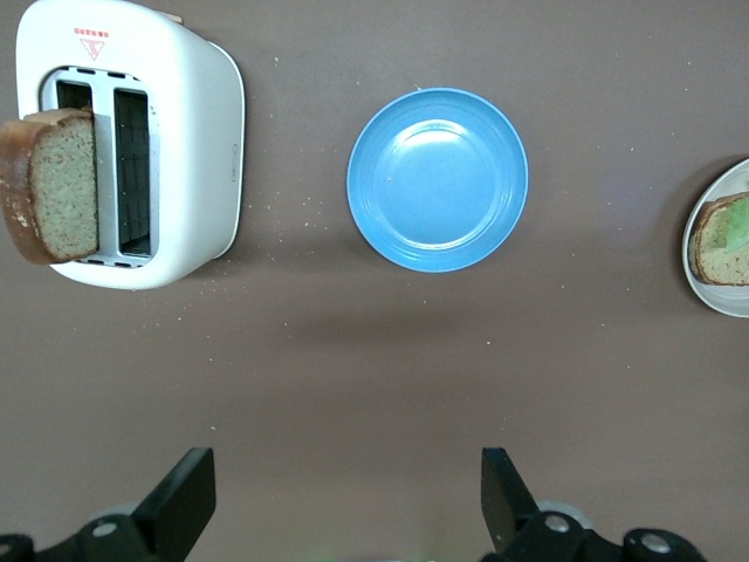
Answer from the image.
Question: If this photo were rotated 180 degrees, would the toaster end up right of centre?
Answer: yes

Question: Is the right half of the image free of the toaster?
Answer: yes

